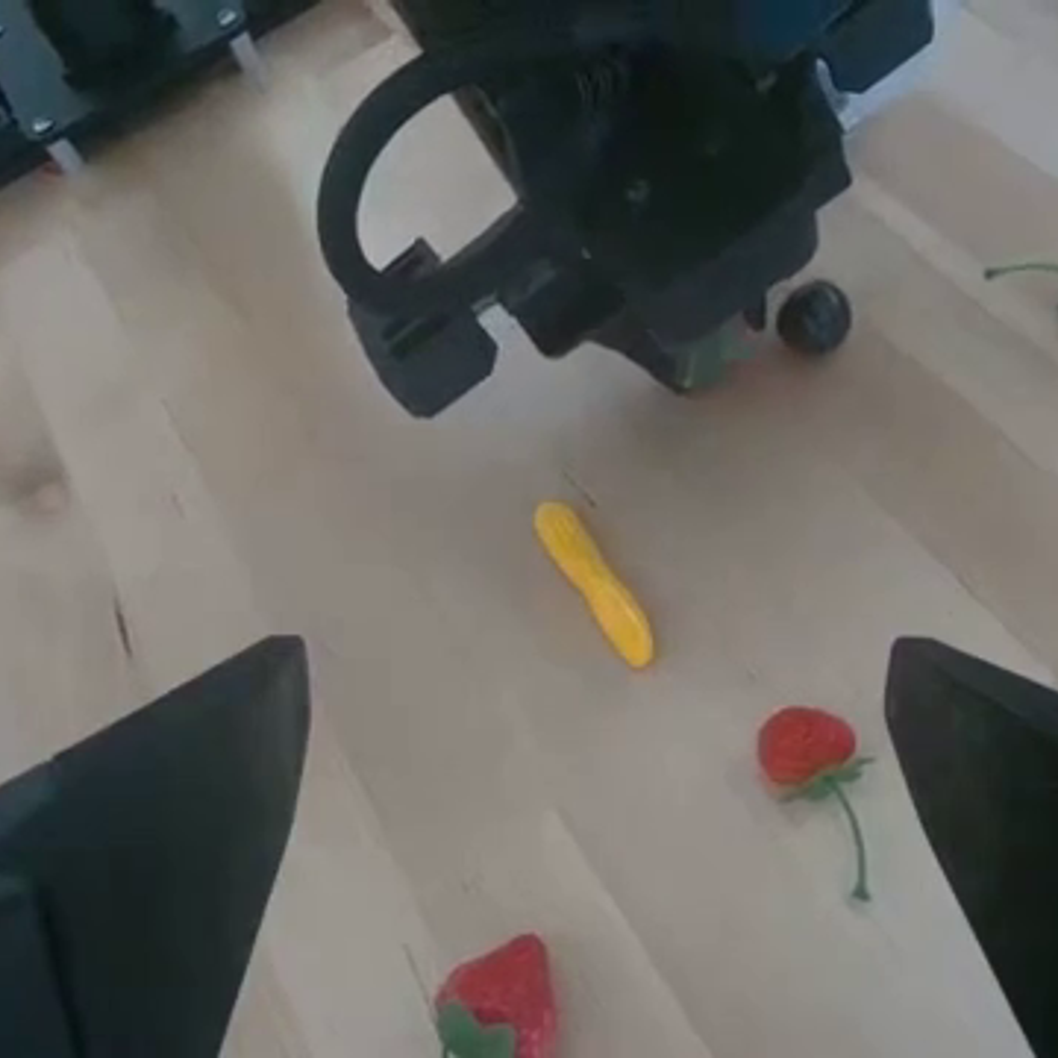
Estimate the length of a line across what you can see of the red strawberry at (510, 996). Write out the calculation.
Actual span ≈ 3.1 cm
Endpoints: (436, 996), (553, 996)
Span in the image = 553 - 436 = 117 px
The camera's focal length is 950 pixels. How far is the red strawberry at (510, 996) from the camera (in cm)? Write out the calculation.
Distance = focal length * actual span / span in the image = 950 * 3.1 / 117 = 25.2 cm
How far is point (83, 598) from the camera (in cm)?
36.2
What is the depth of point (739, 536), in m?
0.315
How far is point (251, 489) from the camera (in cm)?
36.8
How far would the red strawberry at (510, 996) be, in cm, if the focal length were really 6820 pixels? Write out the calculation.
Distance = focal length * actual span / span in the image = 6820 * 3.1 / 117 = 180.7 cm
